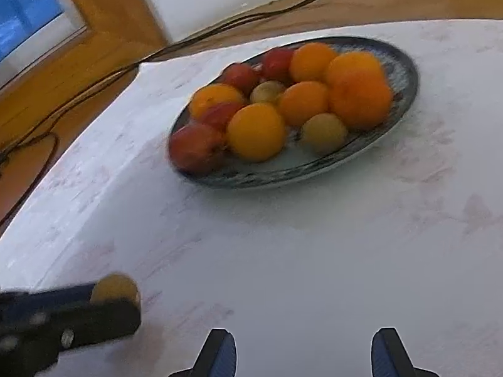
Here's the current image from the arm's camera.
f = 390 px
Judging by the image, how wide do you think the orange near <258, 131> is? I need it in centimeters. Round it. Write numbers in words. Three centimetres.
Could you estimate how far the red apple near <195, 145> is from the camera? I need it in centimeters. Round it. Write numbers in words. Twenty-one centimetres.
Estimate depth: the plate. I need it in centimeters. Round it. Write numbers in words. Twenty-two centimetres.
